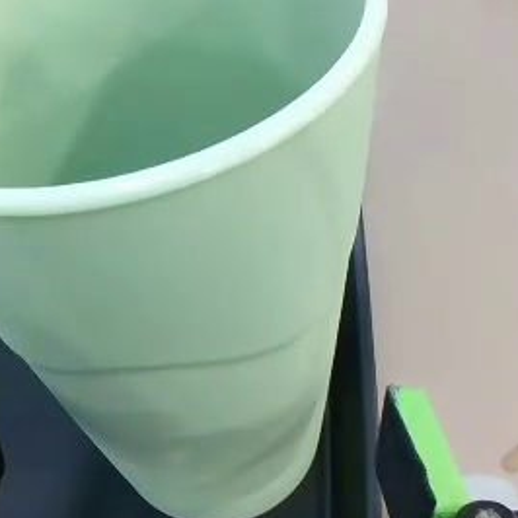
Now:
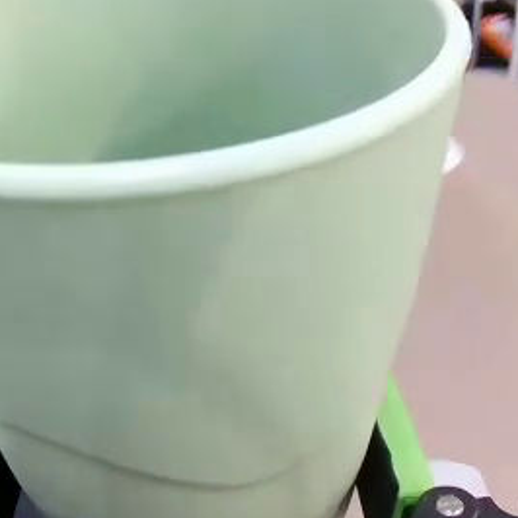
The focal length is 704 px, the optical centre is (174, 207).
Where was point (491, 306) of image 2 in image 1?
out of view
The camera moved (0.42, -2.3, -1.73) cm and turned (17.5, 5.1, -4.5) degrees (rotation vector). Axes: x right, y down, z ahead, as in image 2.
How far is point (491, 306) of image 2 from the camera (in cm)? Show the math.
Match in image 1: out of view, so can't triangulate
Estimated depth ≈ 36.9 cm
